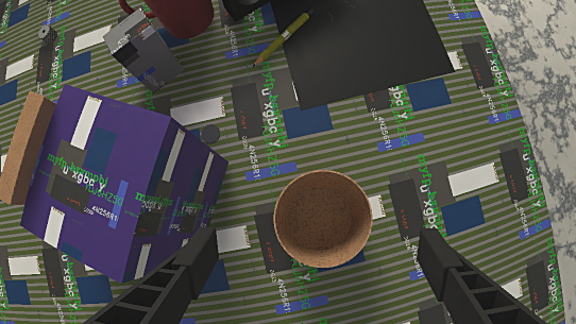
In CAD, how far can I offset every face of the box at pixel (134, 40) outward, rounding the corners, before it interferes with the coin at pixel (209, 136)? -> Approximately 3.3 inches.
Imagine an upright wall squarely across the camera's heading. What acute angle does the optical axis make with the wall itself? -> Approximately 10°.
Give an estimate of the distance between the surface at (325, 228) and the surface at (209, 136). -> Approximately 7.0 inches.
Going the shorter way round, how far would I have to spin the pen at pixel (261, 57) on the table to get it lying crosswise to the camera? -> Approximately 48°.
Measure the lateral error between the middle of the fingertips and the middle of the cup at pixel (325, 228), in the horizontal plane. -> Approximately 0.7 inches.
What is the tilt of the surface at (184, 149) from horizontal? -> Approximately 90°.
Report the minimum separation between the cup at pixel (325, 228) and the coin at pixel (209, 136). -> Approximately 4.6 inches.
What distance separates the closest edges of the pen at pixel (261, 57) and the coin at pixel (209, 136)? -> Approximately 3.5 inches.
